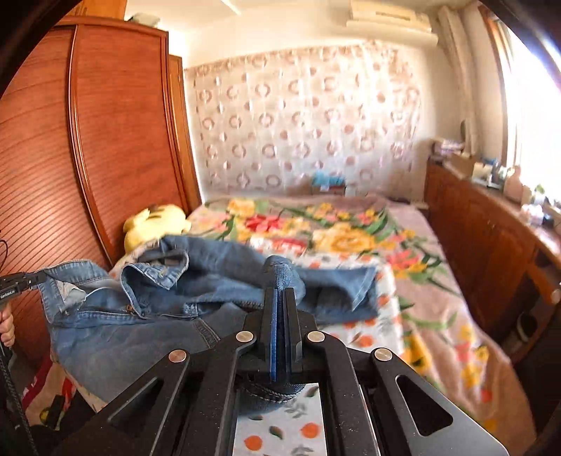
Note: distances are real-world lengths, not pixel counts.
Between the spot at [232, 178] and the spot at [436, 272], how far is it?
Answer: 2.03 metres.
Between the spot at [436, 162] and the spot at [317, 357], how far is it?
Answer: 2.14 metres.
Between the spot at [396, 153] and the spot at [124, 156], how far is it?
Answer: 2.07 metres.
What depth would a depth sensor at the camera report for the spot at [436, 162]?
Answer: 1.50 metres.
